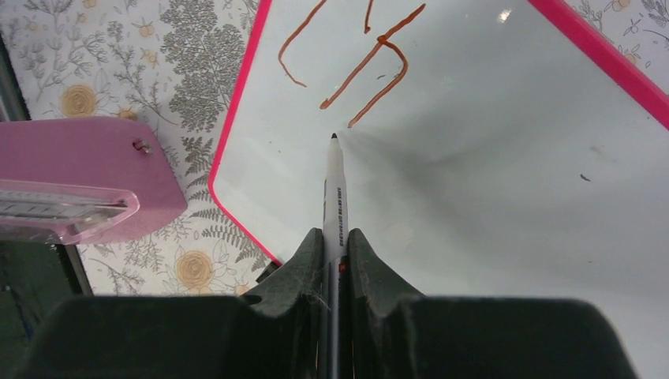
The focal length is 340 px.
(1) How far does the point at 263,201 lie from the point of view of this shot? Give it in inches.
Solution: Approximately 10.8in
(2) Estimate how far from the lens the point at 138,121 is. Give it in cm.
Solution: Approximately 34.1cm
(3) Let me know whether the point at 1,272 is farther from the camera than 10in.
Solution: Yes
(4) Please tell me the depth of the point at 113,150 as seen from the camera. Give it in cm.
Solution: Approximately 28.8cm
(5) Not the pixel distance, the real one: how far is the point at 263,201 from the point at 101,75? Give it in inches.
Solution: Approximately 9.7in
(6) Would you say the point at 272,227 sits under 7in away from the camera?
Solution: No
